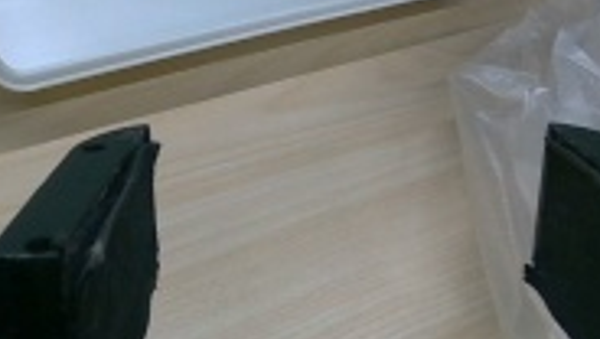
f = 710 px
Q: Can you tell if pixel (105, 200) is more than 0.2 metres away from the camera? Answer in JSON.
A: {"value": false}
Q: How far away from the viewer does pixel (477, 50) sit? (Unit: m) Answer in JSON.
A: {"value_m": 0.326}
Q: What's the camera's distance to pixel (432, 249)? (Unit: m) Answer in JSON.
A: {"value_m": 0.243}
Q: the depth at pixel (11, 321)? (Unit: m) Answer in JSON.
A: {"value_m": 0.069}
Q: Looking at this photo, what's the depth of pixel (412, 298)? (Unit: m) Answer in JSON.
A: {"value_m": 0.230}
Q: depth of pixel (295, 174)
(Unit: m) Answer in JSON.
A: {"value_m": 0.257}
Q: Find out if pixel (21, 102) is farther than 0.5 metres from the camera
Answer in JSON.
A: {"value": false}
Q: In the actual world, pixel (21, 102) is how far from pixel (105, 200)? (Unit: m) Answer in JSON.
A: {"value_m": 0.197}
